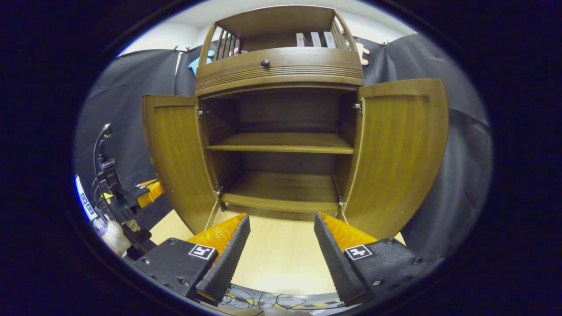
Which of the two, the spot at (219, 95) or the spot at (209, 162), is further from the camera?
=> The farther one is the spot at (209, 162).
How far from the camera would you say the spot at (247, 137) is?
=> Close to 61.1cm.
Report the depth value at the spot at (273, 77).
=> About 33.6cm.
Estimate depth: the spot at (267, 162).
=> Depth: 84.7cm.
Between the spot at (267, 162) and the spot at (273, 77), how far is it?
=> About 58.9cm apart.
